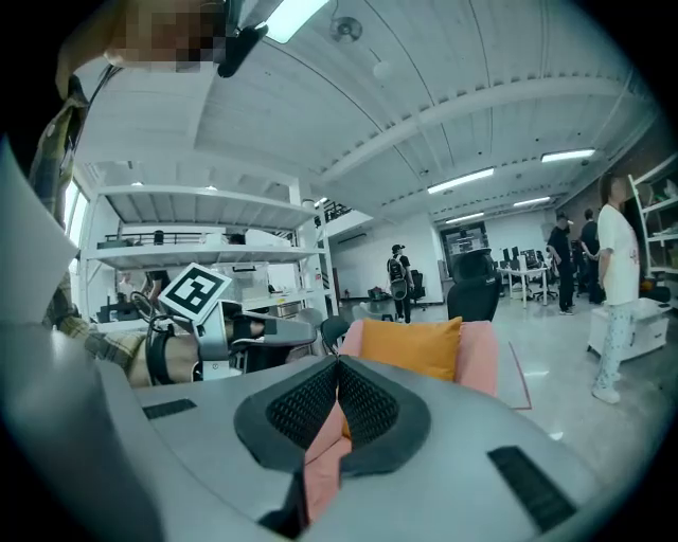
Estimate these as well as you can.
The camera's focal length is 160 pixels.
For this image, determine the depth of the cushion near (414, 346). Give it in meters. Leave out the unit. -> 0.458
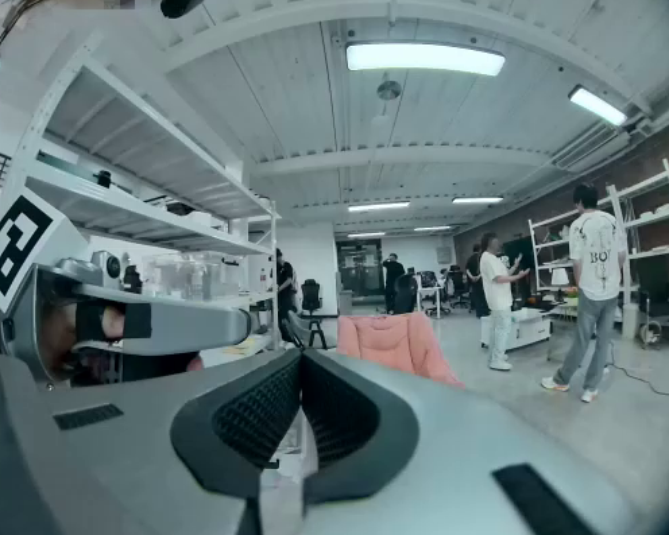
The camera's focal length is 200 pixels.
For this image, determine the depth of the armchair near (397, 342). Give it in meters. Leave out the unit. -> 1.370
